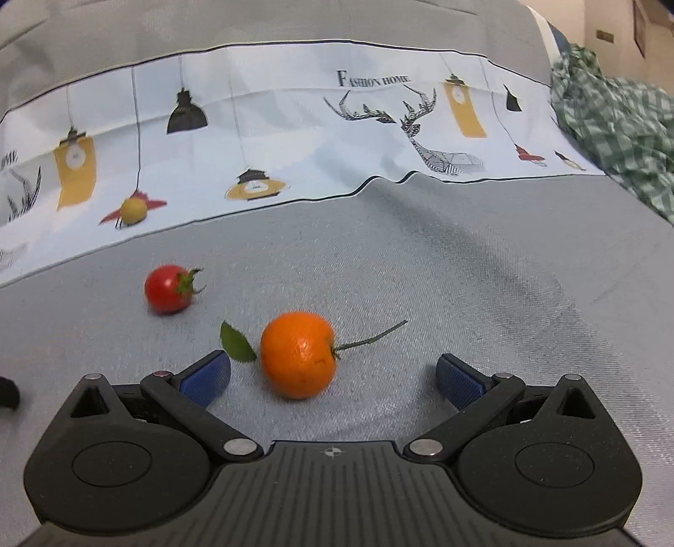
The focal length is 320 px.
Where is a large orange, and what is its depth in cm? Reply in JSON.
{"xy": [295, 344], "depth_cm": 12.6}
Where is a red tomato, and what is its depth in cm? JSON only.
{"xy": [169, 285], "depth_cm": 16.5}
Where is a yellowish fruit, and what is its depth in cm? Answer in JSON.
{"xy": [134, 209], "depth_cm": 25.5}
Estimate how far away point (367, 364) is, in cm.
14.5
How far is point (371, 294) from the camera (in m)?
0.183
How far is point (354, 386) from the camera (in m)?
0.136
